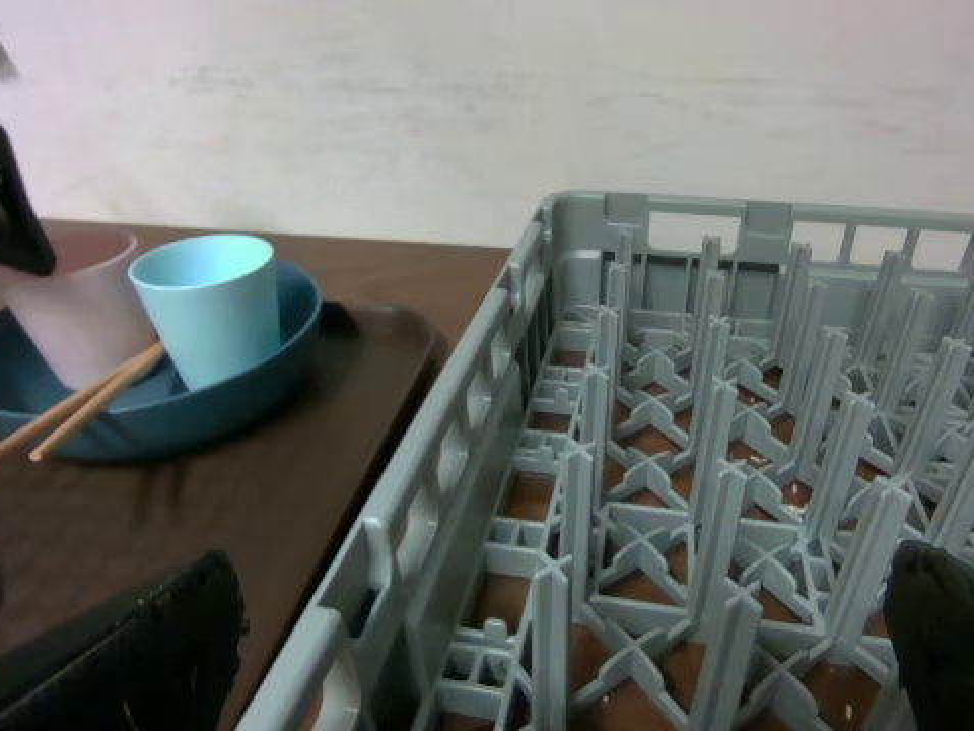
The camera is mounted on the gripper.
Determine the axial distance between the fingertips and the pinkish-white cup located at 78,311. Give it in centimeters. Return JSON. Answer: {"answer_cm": 27.5}
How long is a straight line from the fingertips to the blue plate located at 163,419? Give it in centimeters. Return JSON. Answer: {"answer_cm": 30.9}
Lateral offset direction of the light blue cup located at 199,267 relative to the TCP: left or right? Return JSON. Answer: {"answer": "left"}
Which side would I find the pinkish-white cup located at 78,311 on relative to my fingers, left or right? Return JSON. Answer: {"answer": "left"}
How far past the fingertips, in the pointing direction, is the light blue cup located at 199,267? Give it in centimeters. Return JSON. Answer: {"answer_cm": 31.4}
